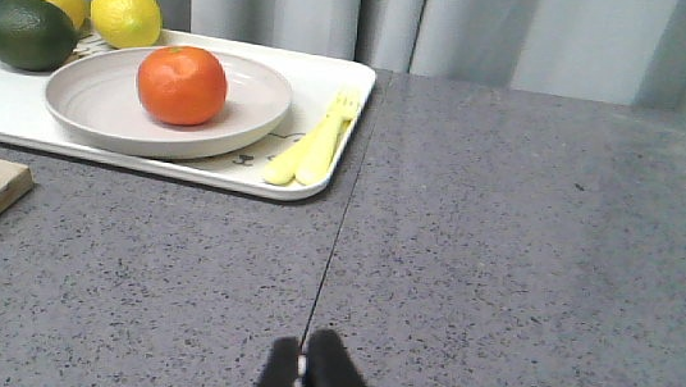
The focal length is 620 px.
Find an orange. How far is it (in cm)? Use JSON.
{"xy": [182, 80], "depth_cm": 48.0}
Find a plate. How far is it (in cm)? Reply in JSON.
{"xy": [91, 95], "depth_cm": 54.7}
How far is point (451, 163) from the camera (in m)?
0.494
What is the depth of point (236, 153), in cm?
48.1
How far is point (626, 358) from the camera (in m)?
0.327
